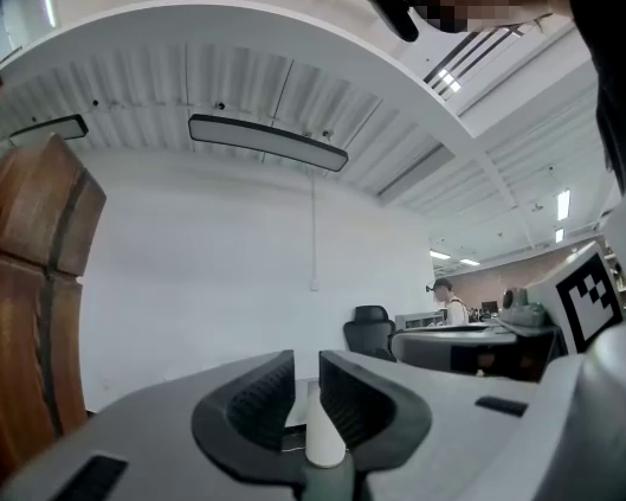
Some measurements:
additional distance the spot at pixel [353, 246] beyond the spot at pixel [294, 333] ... 0.56 m
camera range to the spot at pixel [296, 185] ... 1.91 m
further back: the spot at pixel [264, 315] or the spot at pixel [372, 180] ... the spot at pixel [372, 180]
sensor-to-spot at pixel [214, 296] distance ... 1.23 m
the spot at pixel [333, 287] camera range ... 1.67 m
